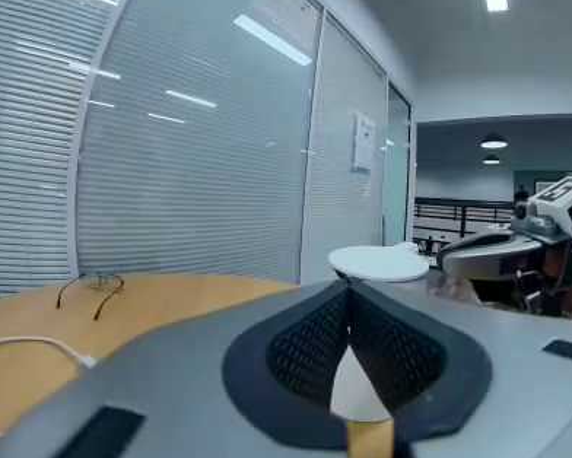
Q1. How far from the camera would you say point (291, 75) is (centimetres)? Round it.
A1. 108cm

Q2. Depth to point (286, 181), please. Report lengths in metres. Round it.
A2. 1.23m

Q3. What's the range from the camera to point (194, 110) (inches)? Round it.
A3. 33in

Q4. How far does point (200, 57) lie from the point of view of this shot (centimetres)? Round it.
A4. 77cm

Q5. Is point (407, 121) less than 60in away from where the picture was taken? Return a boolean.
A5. false

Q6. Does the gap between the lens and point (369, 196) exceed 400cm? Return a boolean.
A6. false

